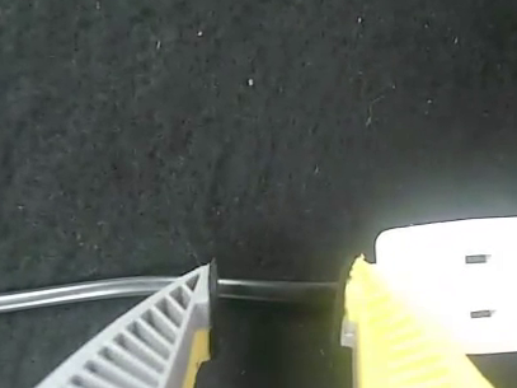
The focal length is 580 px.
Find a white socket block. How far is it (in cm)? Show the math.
Position in the image: (492, 283)
Edges: (488, 217), (499, 353)
Span in pixels = sqrt((499 - 488)^2 + (353 - 217)^2) = 136 px
Real span ≈ 2.9 cm
Distance = focal length * real span / span in pixels = 580 * 2.9 / 136 = 12.4 cm
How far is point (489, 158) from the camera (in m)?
0.151
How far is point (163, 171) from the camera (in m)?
0.143
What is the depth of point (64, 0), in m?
0.148
